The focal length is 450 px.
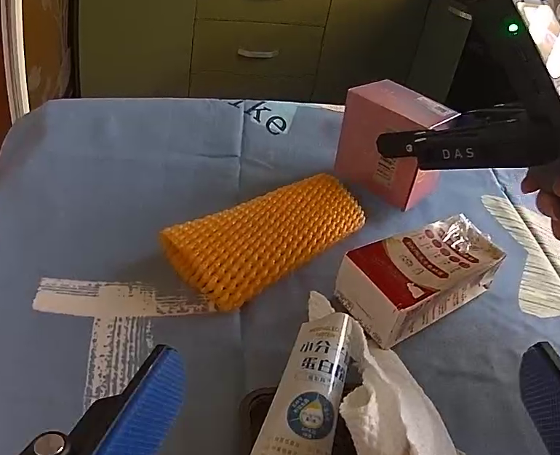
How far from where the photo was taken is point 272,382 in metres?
0.23

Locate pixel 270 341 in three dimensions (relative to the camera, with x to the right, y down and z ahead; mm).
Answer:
(-6, 64, 250)

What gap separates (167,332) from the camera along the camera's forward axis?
245mm

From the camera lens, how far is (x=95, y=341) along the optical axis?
233 millimetres

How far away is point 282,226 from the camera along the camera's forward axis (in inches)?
11.41

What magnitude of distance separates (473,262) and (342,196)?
10.7cm

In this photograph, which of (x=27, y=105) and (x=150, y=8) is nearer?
(x=27, y=105)

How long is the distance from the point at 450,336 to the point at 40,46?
1104mm

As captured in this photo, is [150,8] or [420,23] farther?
[420,23]

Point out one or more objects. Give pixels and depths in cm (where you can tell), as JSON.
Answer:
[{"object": "orange foam net", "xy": [263, 240]}, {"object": "blue tablecloth", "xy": [96, 204], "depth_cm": 31.6}, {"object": "box", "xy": [388, 116], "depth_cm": 31.8}, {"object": "crumpled paper towel", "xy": [415, 451], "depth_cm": 14.3}, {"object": "red-and-white carton", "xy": [415, 274], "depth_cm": 25.7}, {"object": "printed tube pack", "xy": [293, 451], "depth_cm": 15.3}]

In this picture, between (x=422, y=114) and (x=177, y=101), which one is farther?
(x=177, y=101)

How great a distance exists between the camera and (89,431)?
0.257ft

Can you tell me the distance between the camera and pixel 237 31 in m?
1.41

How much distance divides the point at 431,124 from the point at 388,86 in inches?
2.34

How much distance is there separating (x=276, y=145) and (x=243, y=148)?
1.21 inches

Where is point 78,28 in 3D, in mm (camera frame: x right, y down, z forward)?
(-674, -637, 1252)

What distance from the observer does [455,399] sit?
0.23 m

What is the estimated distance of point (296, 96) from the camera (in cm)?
162.2
